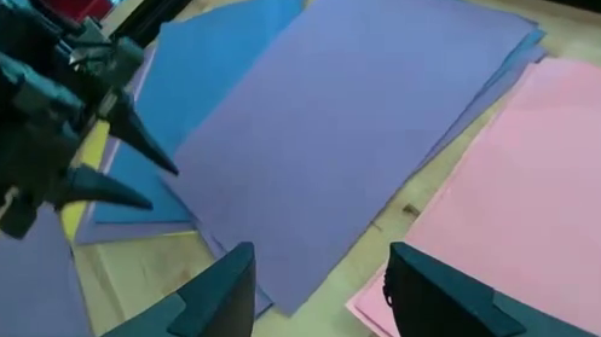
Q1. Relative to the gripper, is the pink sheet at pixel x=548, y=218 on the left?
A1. no

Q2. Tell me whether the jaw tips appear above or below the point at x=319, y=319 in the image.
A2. In the image, the jaw tips are above the point at x=319, y=319.

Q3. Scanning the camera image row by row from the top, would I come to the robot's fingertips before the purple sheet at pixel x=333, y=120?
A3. No.

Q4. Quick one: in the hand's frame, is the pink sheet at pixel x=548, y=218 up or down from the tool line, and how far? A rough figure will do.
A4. Move 5 cm down.

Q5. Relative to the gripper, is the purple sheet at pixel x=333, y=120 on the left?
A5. no

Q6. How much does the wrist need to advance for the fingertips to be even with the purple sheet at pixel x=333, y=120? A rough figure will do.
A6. 27 cm.

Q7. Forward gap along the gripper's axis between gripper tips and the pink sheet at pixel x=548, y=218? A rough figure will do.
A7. About 13 cm, forward only.

